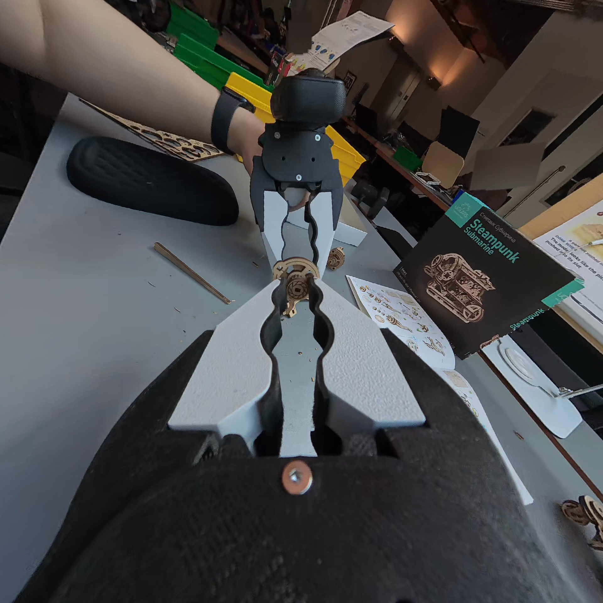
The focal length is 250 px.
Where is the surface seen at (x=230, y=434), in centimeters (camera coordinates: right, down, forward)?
(-1.8, 3.3, 6.3)

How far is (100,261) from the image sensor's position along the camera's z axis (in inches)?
8.68

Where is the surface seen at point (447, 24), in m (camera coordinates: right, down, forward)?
(2.625, -4.976, 4.552)

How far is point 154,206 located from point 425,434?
330 millimetres

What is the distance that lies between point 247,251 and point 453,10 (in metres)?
7.048

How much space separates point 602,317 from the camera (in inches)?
13.08

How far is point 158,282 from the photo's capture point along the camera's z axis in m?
0.234

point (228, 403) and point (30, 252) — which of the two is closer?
point (228, 403)

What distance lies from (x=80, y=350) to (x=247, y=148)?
0.871ft

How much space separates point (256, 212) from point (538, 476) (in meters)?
0.441

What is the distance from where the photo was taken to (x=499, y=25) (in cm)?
402.7

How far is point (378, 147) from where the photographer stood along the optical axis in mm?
2163

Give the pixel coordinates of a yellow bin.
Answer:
(342, 153)

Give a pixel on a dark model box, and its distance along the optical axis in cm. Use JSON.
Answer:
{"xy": [486, 280], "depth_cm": 35.9}

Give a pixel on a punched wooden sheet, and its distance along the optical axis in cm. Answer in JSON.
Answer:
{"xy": [169, 143], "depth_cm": 41.8}

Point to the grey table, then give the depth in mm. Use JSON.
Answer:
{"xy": [98, 326], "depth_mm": 185}

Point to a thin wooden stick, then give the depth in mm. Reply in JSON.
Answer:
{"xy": [192, 274], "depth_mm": 253}

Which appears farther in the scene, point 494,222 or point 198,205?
point 494,222

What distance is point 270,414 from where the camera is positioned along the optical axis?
7.3 centimetres

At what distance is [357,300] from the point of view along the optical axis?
0.366m

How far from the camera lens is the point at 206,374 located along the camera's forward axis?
0.252 feet

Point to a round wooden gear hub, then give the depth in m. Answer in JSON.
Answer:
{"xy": [297, 289], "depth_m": 0.149}

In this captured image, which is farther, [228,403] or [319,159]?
[319,159]
